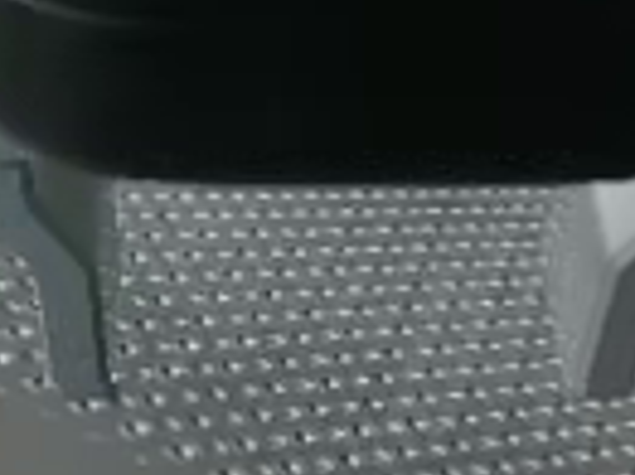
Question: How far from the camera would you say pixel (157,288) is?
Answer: From the lens, pixel (157,288) is about 25.0 inches away.

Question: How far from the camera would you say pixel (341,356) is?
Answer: From the lens, pixel (341,356) is about 25.3 inches away.

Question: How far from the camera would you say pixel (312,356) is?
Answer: From the lens, pixel (312,356) is about 25.0 inches away.

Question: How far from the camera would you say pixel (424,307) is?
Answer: From the lens, pixel (424,307) is about 27.5 inches away.

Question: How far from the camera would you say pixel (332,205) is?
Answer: From the lens, pixel (332,205) is about 29.1 inches away.

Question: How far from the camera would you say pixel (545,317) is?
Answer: From the lens, pixel (545,317) is about 28.7 inches away.

